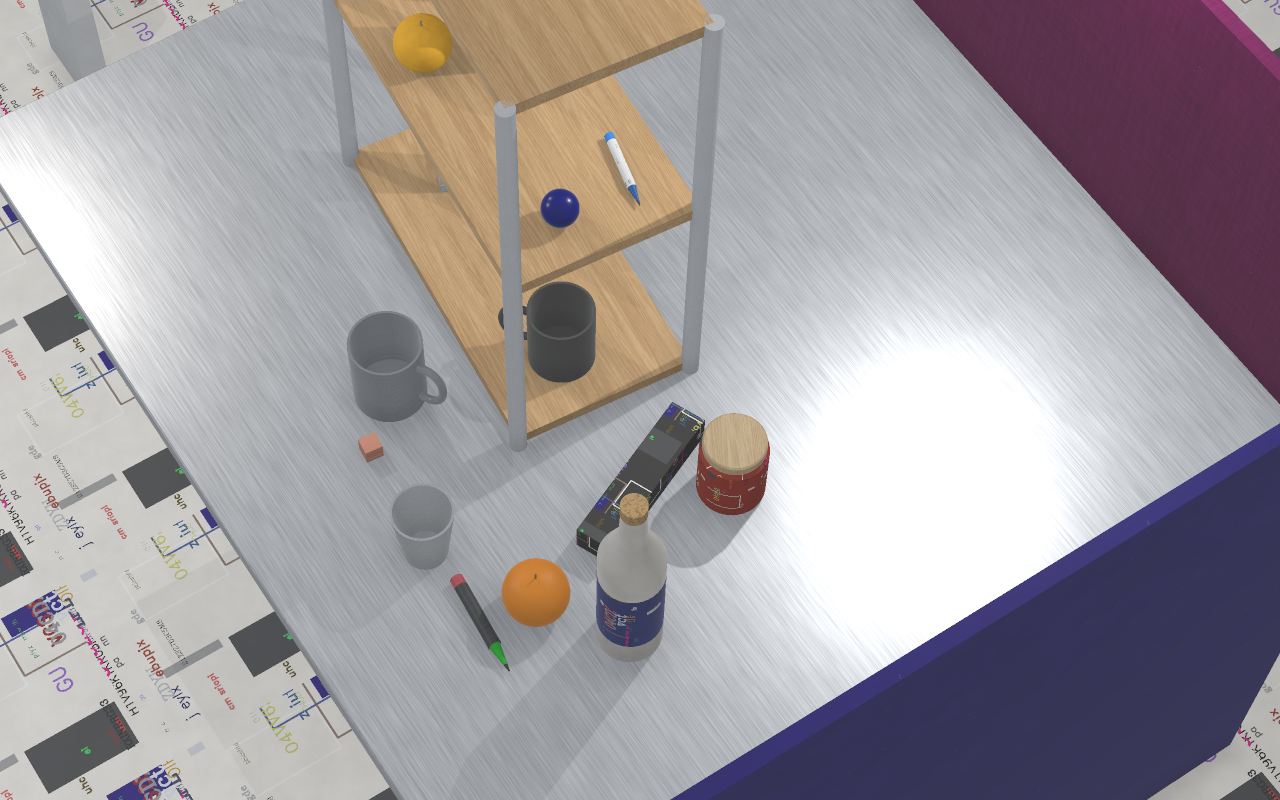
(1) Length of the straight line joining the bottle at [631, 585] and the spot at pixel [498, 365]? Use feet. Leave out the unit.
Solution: 1.5
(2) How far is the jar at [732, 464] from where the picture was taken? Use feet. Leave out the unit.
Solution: 9.7
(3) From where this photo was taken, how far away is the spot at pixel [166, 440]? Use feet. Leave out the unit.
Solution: 10.1
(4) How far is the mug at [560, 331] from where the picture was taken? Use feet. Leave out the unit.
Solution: 10.3
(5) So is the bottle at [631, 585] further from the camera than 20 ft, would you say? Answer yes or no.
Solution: No
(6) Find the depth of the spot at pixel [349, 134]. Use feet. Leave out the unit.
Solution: 10.6
